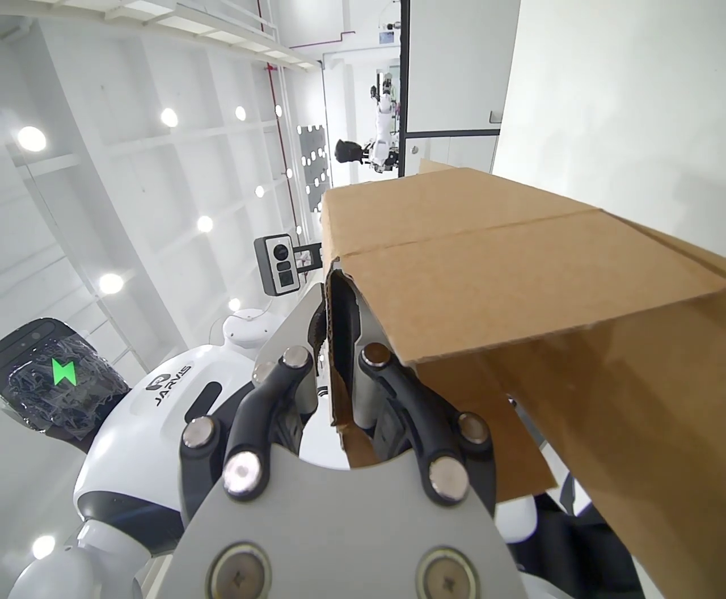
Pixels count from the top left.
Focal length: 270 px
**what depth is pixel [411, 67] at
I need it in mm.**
Around 718 mm.

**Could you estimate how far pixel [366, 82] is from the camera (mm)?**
Around 5565 mm.

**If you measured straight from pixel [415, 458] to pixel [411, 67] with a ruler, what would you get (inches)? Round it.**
Around 37 in.

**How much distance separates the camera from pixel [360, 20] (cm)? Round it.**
Around 488 cm.

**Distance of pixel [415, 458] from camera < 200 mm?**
Yes.

